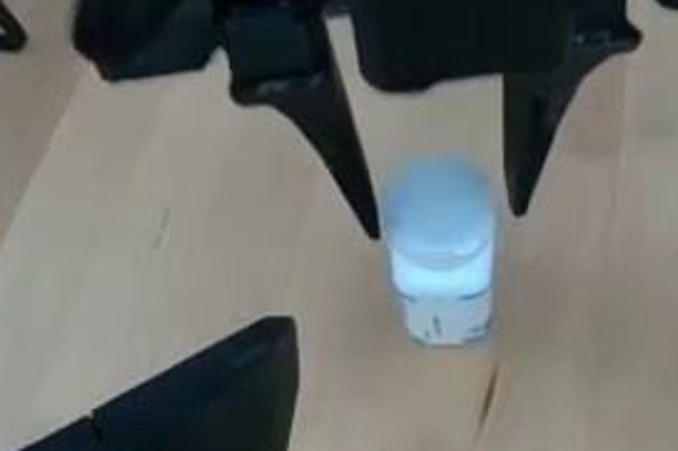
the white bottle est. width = 37mm
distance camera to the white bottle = 279mm
